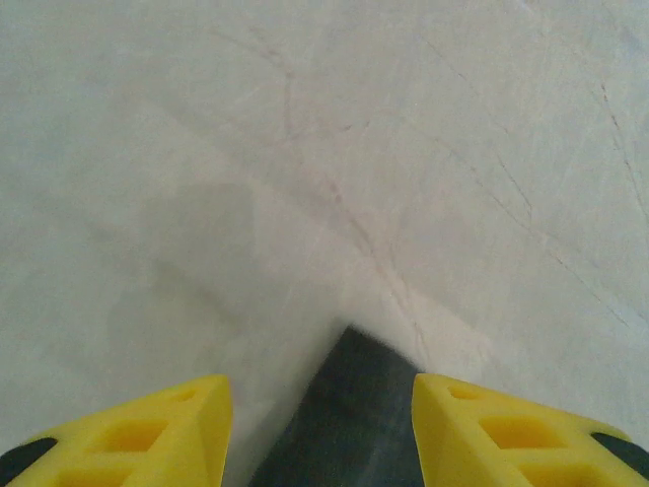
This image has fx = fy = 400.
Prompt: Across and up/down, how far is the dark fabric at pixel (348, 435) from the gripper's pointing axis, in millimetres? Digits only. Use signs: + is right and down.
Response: 8, 31

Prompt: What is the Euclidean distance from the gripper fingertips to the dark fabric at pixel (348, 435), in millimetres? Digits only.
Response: 35

